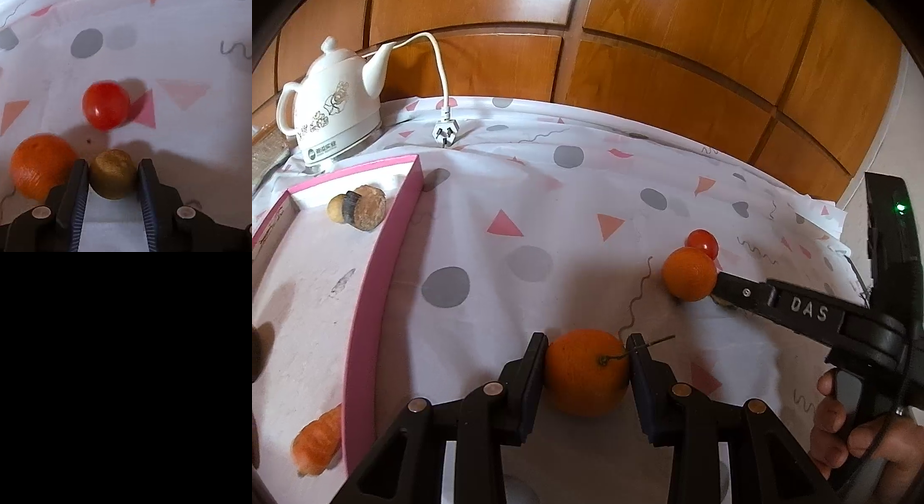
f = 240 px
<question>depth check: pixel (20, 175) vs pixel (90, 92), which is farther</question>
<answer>Pixel (90, 92)</answer>
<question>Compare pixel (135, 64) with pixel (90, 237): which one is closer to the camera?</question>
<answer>Pixel (90, 237)</answer>
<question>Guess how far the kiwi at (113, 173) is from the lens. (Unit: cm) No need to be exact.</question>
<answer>11 cm</answer>
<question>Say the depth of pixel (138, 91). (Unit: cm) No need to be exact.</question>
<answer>16 cm</answer>
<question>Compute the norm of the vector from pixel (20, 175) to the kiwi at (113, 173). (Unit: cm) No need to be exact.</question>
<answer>5 cm</answer>
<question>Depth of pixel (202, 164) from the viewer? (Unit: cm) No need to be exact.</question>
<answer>12 cm</answer>
